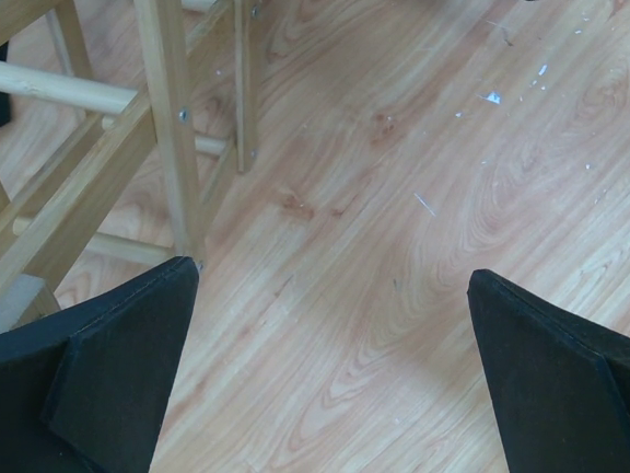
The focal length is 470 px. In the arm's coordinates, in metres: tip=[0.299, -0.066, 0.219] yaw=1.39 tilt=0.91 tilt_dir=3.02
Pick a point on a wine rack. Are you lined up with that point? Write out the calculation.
Wine rack: at (162, 112)
Spot straight below the gripper: (355, 248)
Offset right in the picture ≈ -0.073 m
Offset up in the picture ≈ 0.060 m
Picture right, in the arm's axes = (cos(yaw), sin(yaw)) = (cos(1.39), sin(1.39)) = (0.180, 0.984)
Picture up, in the arm's axes = (-sin(yaw), cos(yaw)) = (-0.984, 0.180)
Move = offset right × picture right + offset up × picture up = -0.073 × (0.180, 0.984) + 0.060 × (-0.984, 0.180) = (-0.072, -0.061) m
Goal = tip + move = (0.299, -0.066) + (-0.072, -0.061) = (0.227, -0.127) m
Length of the move = √((-0.072)² + (-0.061)²) = 0.094 m
Lined up (within 0.02 m)? 0.094 ≥ 0.02, so no
